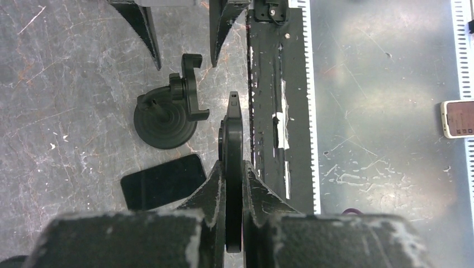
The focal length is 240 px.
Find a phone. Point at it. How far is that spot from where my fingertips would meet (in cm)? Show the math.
Where the fingertips would meet: at (237, 165), depth ≈ 14.9 cm
Phone: at (456, 109), depth ≈ 51.4 cm
Ahead = object depth − fingertip depth = 51.4 − 14.9 = 36.5 cm
Right of the fingertips ≈ 46.6 cm
Down from the fingertips ≈ -7.4 cm
Distance = √(ahead² + right² + down²) = √(36.5² + 46.6² + (-7.4)²) = 59.7 cm
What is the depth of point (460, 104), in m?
0.516
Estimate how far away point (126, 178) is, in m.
0.425
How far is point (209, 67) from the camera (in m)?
0.466
